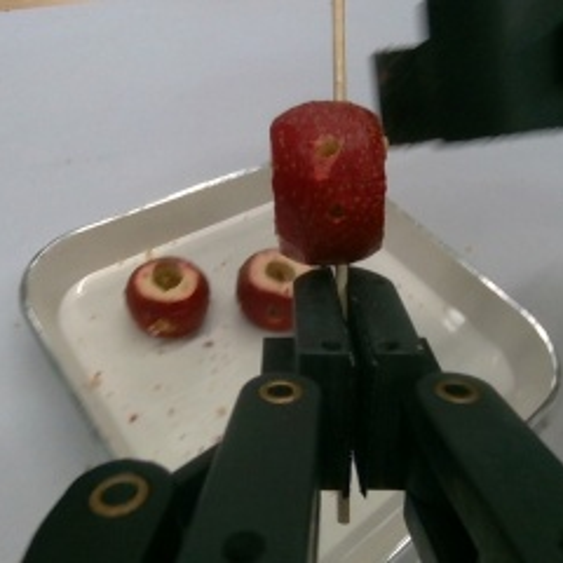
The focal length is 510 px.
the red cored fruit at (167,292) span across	0.03 m
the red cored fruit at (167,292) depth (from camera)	0.17 m
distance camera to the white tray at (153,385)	0.17 m
